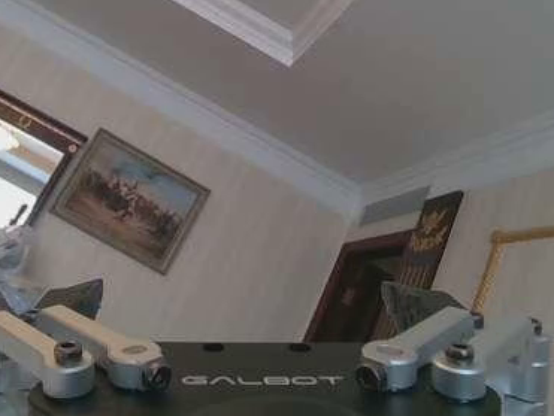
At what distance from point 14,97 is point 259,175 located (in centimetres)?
158.3

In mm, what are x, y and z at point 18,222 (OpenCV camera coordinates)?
(-1479, 90, 3246)

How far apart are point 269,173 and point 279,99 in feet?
2.137

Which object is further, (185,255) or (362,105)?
(185,255)

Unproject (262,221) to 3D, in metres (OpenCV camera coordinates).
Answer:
(-0.098, 0.081, 3.753)

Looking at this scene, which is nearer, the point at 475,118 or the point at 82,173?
the point at 475,118

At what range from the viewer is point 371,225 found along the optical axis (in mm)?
3651

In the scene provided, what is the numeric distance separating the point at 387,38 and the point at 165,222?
1782 mm

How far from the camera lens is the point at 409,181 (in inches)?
134.91

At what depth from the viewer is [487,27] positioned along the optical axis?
2163mm

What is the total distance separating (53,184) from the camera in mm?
3341

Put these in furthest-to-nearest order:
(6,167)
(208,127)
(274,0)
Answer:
(208,127)
(6,167)
(274,0)

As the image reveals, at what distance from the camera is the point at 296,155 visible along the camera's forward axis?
3874mm

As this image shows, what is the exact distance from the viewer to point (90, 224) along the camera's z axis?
133.80 inches

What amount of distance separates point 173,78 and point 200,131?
382mm

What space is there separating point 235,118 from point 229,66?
0.592 metres

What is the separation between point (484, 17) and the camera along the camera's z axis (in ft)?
6.945

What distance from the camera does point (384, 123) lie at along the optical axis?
3.089m

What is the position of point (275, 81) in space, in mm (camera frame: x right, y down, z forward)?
(-8, -685, 3133)

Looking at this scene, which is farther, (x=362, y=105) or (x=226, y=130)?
(x=226, y=130)

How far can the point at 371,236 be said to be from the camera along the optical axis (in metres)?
3.580

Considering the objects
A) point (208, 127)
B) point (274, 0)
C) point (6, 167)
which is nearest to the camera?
point (274, 0)

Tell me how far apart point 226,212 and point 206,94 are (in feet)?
2.471
